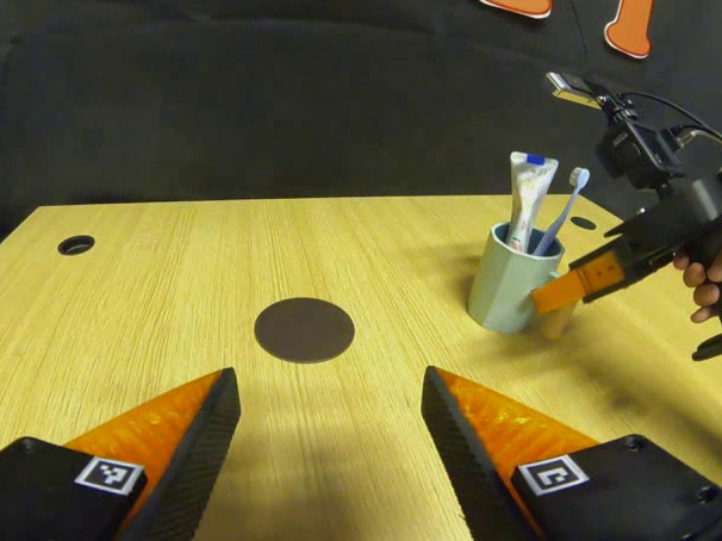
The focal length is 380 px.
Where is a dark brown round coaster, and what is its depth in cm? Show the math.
Pixel: (302, 323)
Edge pixels: (255, 330), (354, 330)
Span in the image = 354 - 255 = 99 px
True span ≈ 9.8 cm
Depth = focal length × true span / span in the image = 380 × 9.8 / 99 = 37.6 cm
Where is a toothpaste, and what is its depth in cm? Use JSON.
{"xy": [535, 168], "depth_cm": 33.1}
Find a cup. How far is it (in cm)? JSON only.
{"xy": [514, 272], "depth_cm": 33.9}
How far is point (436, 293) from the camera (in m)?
0.431
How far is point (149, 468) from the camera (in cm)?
7.1
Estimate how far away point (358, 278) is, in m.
0.454
